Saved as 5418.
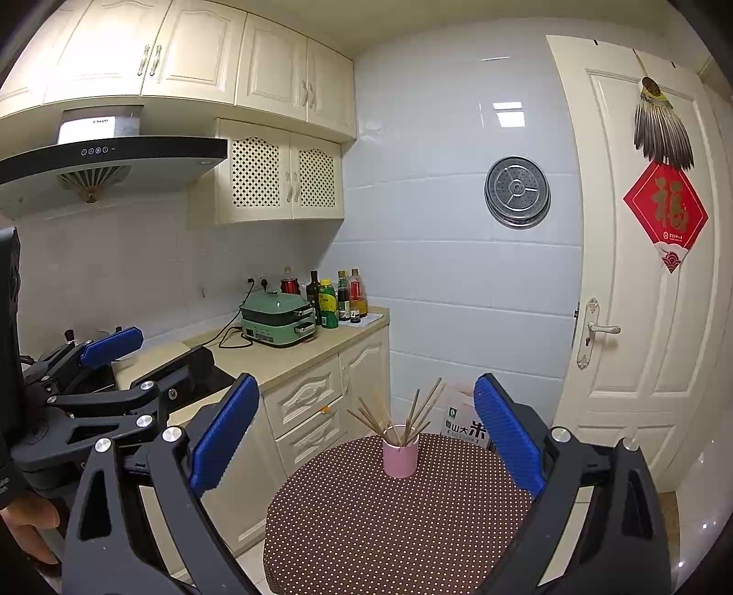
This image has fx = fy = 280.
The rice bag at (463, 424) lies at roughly 1138 mm from the camera.
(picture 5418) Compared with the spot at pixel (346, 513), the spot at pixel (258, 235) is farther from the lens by 926 mm.
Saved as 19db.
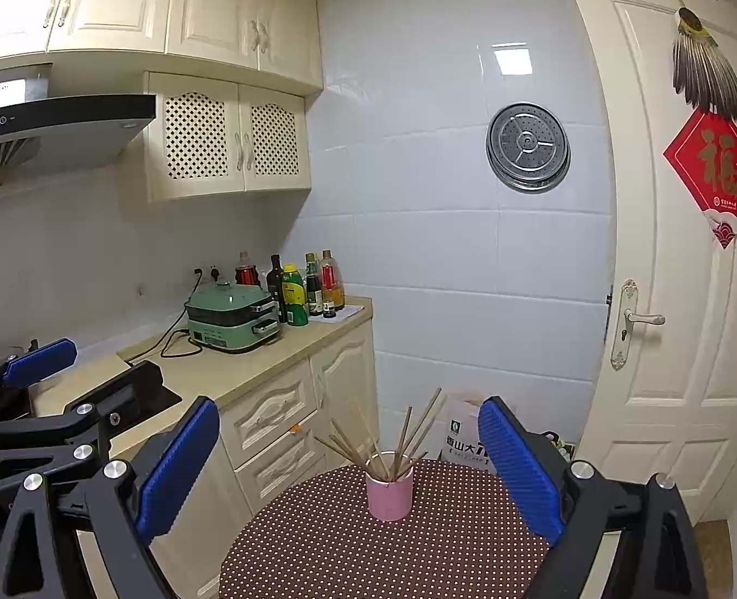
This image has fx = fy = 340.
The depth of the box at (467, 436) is 1112 mm.
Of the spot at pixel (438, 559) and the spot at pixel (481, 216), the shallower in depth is the spot at pixel (438, 559).
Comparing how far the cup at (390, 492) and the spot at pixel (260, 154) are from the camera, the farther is the spot at pixel (260, 154).
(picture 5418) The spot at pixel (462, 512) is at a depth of 418 mm.
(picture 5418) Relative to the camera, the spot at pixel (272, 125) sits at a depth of 982 mm.
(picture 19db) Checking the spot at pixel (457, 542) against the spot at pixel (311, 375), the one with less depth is the spot at pixel (457, 542).
